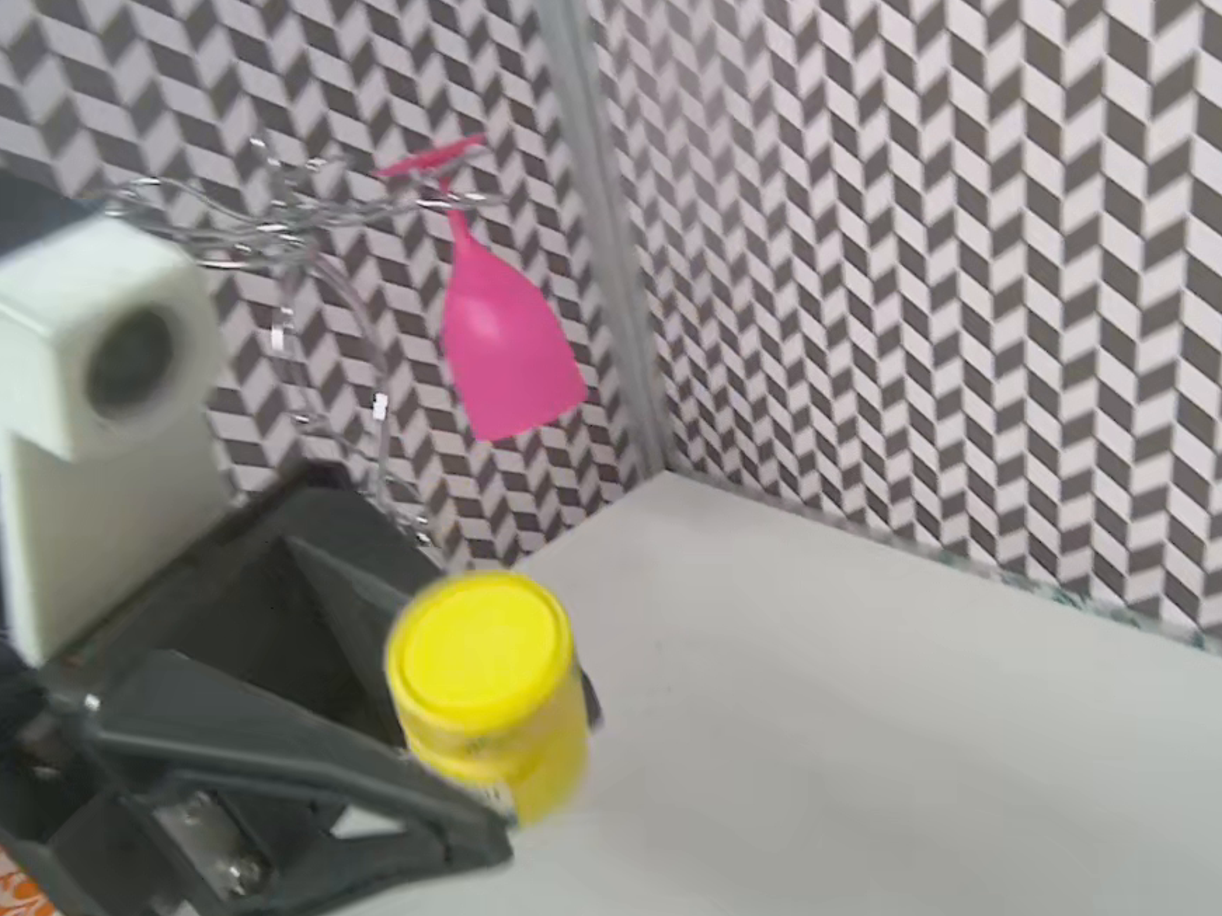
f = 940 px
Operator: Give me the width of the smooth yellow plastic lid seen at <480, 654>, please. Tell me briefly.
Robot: Edge to edge, the smooth yellow plastic lid seen at <480, 654> spans 1.2 inches.
